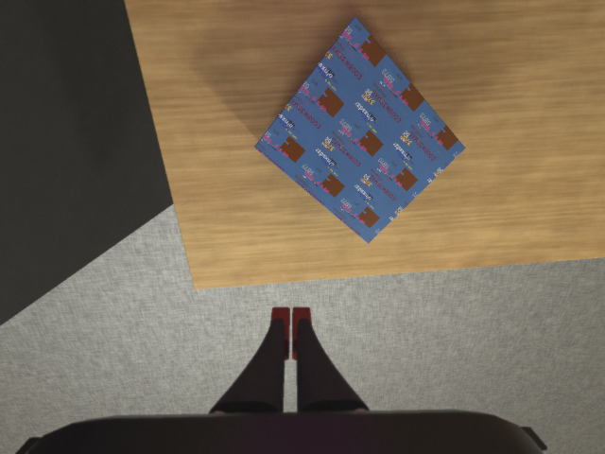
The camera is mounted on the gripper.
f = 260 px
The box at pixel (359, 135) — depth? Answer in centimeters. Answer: 26.7 centimeters
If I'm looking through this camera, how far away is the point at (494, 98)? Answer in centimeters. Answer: 33.5 centimeters
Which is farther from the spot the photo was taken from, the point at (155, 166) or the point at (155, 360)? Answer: The point at (155, 360)
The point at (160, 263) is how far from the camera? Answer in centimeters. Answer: 111.5 centimeters
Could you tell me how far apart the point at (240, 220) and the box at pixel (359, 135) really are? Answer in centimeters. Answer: 20.3 centimeters
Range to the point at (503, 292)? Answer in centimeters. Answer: 130.5 centimeters
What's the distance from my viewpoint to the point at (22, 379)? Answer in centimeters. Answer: 130.2 centimeters
